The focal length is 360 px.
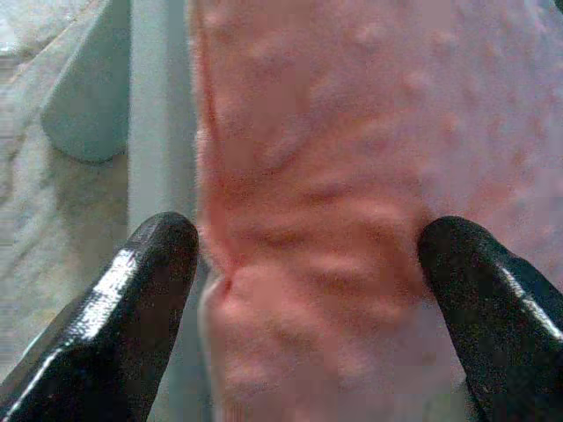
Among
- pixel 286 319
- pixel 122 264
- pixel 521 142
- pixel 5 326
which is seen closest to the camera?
pixel 122 264

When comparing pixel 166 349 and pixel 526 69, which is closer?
pixel 166 349

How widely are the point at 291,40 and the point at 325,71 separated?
1.2 cm

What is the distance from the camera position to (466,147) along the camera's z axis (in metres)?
0.115

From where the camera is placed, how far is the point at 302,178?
0.102 metres

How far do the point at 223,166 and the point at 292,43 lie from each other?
3.8 centimetres

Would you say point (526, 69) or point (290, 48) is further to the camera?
point (526, 69)

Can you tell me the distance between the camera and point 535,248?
0.133 meters

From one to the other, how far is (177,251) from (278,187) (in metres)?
0.033

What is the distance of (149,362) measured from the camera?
72mm

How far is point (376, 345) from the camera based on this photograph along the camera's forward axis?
99mm

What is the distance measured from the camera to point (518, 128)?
0.133 metres

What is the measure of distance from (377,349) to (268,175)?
2.25 inches

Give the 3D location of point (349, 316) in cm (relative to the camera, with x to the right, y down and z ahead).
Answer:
(1.7, 2.9, 9.9)

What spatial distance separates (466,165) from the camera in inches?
4.52

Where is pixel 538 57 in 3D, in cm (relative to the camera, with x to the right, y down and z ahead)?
(9.7, -5.9, 14.0)

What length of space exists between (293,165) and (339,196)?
1.6 cm

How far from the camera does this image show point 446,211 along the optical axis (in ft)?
0.359

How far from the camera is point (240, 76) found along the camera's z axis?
0.325 feet

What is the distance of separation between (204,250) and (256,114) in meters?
0.041

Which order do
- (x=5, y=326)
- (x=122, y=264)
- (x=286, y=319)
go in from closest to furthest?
(x=122, y=264)
(x=286, y=319)
(x=5, y=326)

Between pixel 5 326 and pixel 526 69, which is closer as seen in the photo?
pixel 526 69

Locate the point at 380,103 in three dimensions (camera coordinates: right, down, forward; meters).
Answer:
(0.026, -0.030, 0.102)
